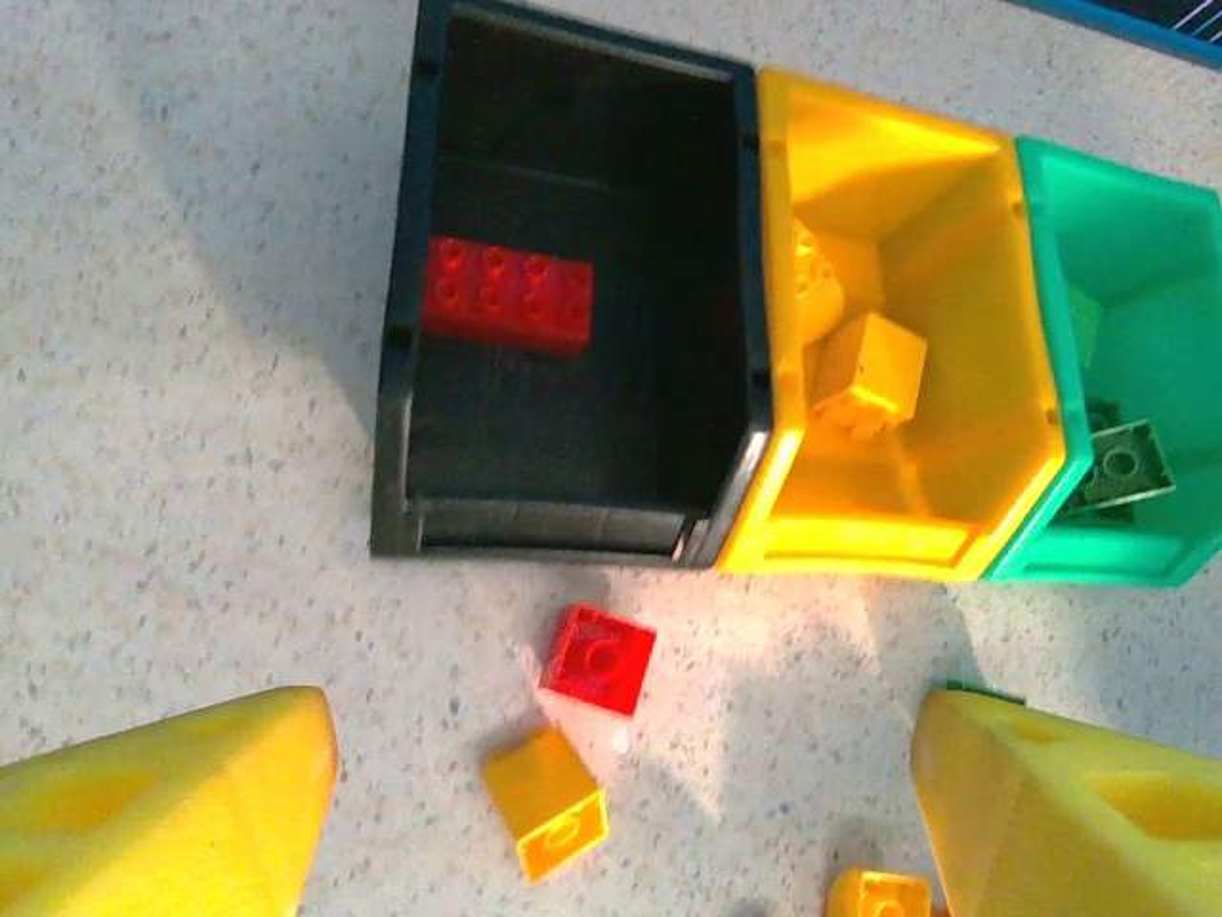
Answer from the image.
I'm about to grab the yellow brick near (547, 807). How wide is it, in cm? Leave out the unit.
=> 3.1
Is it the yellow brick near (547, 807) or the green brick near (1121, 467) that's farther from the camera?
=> green brick
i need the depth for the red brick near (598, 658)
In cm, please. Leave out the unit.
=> 26.2
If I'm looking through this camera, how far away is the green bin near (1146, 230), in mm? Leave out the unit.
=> 344
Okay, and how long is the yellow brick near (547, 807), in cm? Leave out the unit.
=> 4.4
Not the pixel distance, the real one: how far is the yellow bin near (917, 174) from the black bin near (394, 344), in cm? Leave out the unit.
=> 23.8
